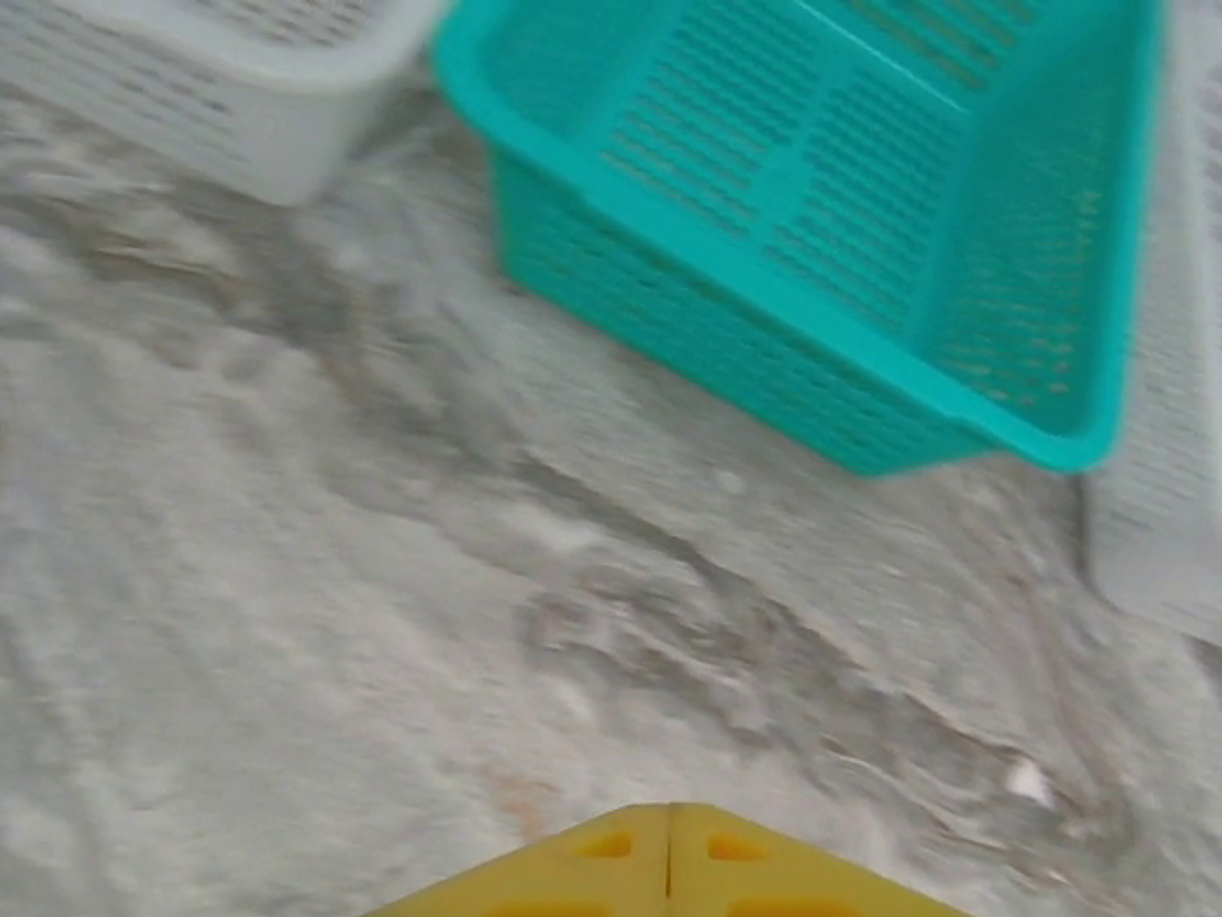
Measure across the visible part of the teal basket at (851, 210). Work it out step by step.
Actual size ≈ 25.6 cm
Opposite edges: (500, 237), (1137, 237)
Size in the image = 1137 - 500 = 637 px
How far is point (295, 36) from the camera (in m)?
0.362
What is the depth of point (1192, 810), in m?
0.387
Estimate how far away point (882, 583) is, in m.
0.373
